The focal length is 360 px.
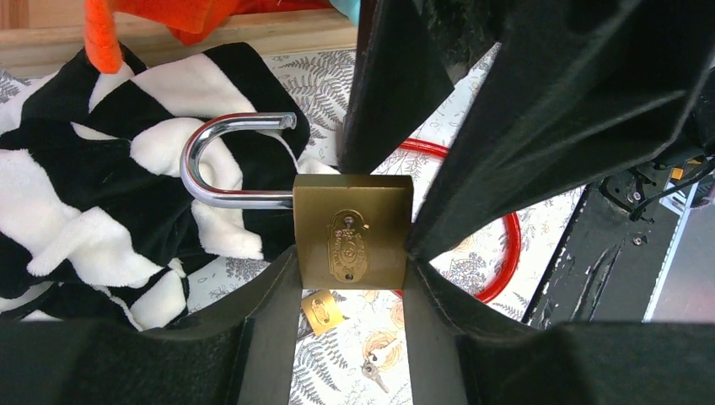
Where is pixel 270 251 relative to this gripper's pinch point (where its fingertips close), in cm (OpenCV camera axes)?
(-7.4, 2.0, 16.1)

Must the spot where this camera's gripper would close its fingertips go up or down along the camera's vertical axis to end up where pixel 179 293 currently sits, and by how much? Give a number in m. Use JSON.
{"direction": "down", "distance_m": 0.056}

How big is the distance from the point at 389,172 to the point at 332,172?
0.264 ft

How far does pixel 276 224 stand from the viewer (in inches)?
12.85

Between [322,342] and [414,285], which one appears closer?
[414,285]

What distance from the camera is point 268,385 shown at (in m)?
0.09

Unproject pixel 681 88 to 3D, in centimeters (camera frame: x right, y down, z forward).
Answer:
(7.4, -2.7, 8.2)

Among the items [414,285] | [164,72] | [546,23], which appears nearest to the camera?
[546,23]

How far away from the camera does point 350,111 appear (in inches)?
4.80

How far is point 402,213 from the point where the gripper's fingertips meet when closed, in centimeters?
3.9

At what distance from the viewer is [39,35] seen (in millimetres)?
319

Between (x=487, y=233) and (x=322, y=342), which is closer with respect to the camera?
(x=322, y=342)

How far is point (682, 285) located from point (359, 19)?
52.4 cm

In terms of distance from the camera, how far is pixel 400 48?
111mm

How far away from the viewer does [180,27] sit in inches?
7.65

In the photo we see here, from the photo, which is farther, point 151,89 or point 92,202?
point 151,89

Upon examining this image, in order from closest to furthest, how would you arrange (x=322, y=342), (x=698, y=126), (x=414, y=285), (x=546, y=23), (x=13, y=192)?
(x=546, y=23)
(x=414, y=285)
(x=13, y=192)
(x=322, y=342)
(x=698, y=126)

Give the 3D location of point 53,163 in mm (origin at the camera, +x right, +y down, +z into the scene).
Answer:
(-210, -30, 247)

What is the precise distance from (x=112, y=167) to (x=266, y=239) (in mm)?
125

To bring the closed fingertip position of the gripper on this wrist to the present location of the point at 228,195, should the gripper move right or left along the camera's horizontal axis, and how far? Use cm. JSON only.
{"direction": "left", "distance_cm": 4.2}

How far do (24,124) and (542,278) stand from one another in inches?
19.70

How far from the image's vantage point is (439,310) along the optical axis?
0.08m

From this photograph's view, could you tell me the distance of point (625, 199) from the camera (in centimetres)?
43.6

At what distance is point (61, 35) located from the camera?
0.32m

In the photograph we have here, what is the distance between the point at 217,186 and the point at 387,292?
7.64 inches

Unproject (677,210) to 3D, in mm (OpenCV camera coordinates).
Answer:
(402, 5, 453)
